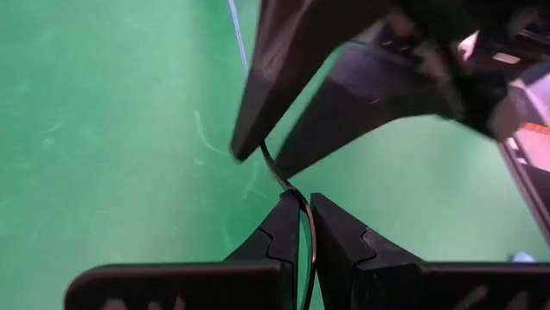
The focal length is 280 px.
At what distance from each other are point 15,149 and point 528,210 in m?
0.416

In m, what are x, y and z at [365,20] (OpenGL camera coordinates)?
(0.027, 0.040, -0.083)

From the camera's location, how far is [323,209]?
0.293 feet

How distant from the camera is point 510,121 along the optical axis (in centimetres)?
12.1

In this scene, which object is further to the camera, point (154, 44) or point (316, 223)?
point (154, 44)

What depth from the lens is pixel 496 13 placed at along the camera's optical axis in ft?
0.321

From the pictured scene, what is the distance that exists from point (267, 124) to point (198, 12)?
25.2cm

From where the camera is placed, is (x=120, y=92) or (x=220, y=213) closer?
(x=220, y=213)

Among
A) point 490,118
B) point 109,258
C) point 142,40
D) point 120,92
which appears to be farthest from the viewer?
point 142,40

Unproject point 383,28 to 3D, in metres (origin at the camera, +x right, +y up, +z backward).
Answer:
(0.047, 0.054, -0.120)

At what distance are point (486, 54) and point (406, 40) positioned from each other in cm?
3.7

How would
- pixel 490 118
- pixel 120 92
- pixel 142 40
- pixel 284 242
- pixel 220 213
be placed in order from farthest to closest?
pixel 142 40 > pixel 120 92 > pixel 220 213 > pixel 490 118 > pixel 284 242

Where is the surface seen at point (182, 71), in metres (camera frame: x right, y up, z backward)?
(-0.081, 0.072, -0.245)

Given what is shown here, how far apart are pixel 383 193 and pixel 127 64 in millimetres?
237

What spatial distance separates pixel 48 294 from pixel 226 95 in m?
0.173

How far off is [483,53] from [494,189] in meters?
0.209

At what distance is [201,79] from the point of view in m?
0.245

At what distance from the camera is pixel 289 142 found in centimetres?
12.7

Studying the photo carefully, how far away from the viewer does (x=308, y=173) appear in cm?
21.9

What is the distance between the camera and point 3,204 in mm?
155

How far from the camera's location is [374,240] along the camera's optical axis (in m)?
0.067

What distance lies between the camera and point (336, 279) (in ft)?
0.225

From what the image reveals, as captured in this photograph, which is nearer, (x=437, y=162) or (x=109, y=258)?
(x=109, y=258)
